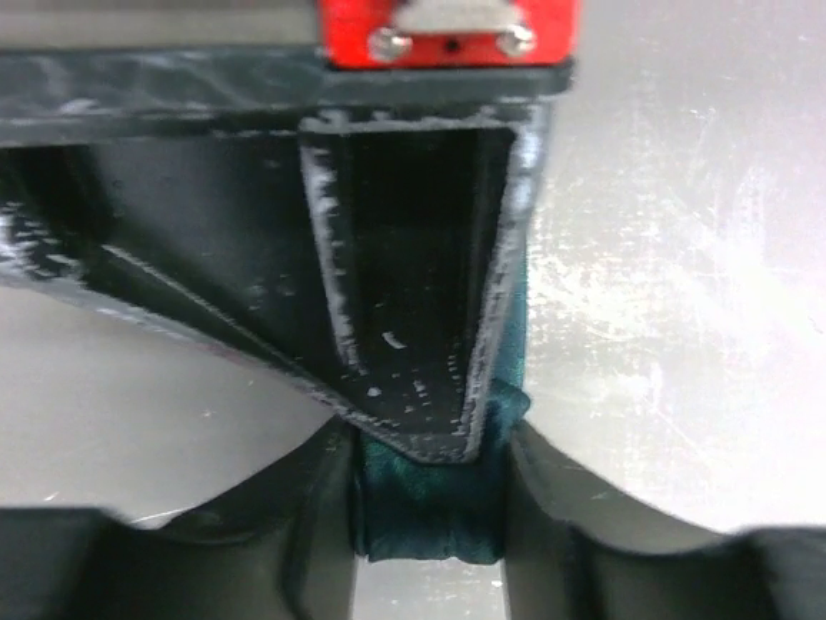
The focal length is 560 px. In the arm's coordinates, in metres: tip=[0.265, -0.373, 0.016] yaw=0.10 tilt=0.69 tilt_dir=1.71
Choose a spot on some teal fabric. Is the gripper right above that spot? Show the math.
Teal fabric: at (415, 510)
Spot straight below the gripper: (428, 415)
Gap right in the picture ≈ -0.002 m
Gap up in the picture ≈ -0.014 m
Picture right, in the arm's axes = (cos(yaw), sin(yaw)) = (cos(0.10), sin(0.10)) = (0.995, 0.100)
Picture up, in the arm's axes = (-sin(yaw), cos(yaw)) = (-0.100, 0.995)
Move = gap right * picture right + gap up * picture up = -0.002 * (0.995, 0.100) + (-0.014) * (-0.100, 0.995) = (-0.001, -0.014) m
Goal = tip + move = (0.265, -0.373) + (-0.001, -0.014) = (0.264, -0.387) m
Distance to move = sqrt((-0.001)^2 + (-0.014)^2) = 0.014 m
Lined up (within 0.02 m)? 0.014 < 0.02, so yes
